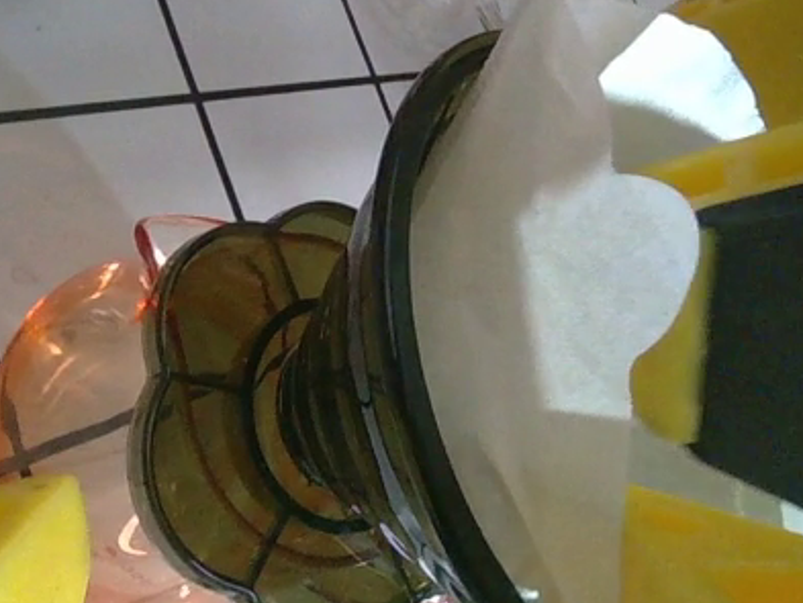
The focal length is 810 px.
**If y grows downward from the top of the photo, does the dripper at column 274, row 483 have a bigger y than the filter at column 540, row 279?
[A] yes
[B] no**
A

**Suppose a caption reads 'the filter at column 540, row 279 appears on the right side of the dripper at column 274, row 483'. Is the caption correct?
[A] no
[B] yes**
B

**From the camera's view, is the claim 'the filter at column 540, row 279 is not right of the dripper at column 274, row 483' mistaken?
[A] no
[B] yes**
B

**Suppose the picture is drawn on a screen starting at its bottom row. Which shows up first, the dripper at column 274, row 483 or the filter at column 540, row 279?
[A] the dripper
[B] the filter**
A

